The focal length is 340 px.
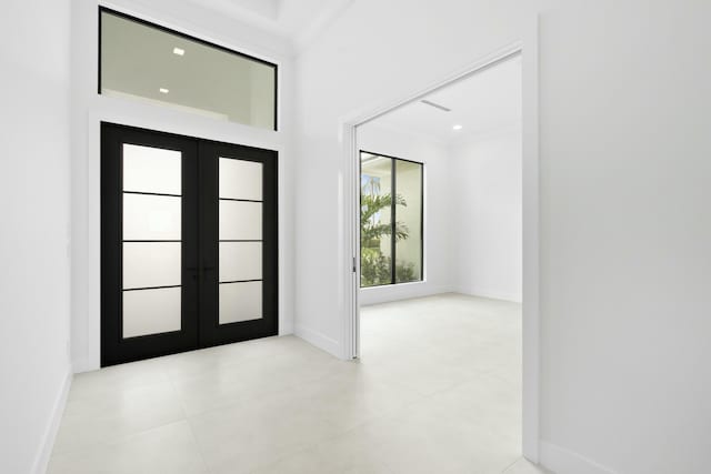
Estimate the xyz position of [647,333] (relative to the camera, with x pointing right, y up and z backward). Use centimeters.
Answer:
(128, -42, -147)

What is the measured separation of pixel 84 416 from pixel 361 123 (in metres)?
3.14

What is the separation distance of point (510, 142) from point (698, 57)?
5.28 metres

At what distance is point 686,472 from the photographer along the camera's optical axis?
4.50 ft

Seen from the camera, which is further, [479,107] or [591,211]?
[479,107]

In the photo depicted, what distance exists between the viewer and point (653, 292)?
4.78ft

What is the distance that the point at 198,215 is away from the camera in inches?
141

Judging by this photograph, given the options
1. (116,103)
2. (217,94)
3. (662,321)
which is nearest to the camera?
(662,321)

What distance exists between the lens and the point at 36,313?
171 cm

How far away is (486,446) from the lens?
1.96m

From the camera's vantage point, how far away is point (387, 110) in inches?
114

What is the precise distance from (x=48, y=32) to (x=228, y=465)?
2.76 metres

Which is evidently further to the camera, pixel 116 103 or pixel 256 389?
pixel 116 103

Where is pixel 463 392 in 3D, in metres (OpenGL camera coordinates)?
(0.85, -1.22, -2.63)

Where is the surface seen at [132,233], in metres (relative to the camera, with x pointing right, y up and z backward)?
(-2.17, 0.03, -3.27)

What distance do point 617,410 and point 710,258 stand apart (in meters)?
0.77

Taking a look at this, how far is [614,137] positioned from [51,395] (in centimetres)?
338

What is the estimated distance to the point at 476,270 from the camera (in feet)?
22.4

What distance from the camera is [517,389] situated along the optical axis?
2.69 meters

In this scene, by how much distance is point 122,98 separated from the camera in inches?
126

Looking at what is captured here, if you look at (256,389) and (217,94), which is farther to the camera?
(217,94)

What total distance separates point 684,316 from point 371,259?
5309 millimetres

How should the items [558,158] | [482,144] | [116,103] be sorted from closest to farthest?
[558,158] < [116,103] < [482,144]
